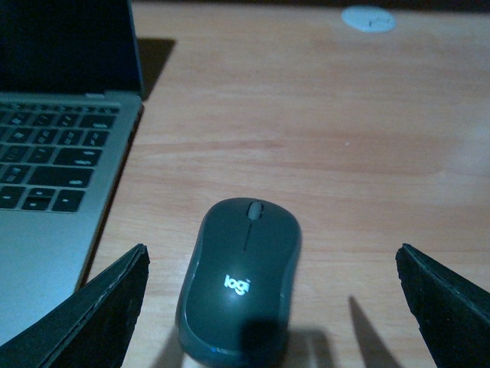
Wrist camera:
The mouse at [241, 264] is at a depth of 0.147 meters.
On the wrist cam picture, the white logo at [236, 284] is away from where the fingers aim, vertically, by 0.040 meters down.
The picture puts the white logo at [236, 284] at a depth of 0.141 meters.
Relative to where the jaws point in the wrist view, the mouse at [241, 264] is 0.036 meters down.
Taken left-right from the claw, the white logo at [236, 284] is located 0.012 meters to the left.
